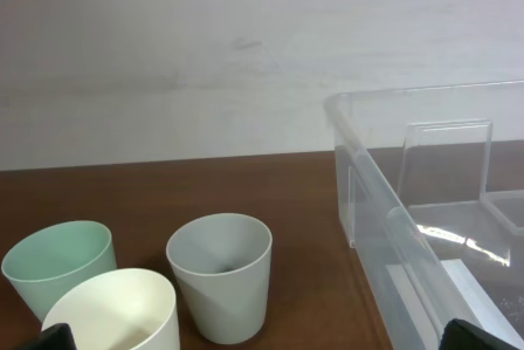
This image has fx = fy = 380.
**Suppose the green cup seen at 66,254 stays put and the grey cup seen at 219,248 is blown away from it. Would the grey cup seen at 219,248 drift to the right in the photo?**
yes

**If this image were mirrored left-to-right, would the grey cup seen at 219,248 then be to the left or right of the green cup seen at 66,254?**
left

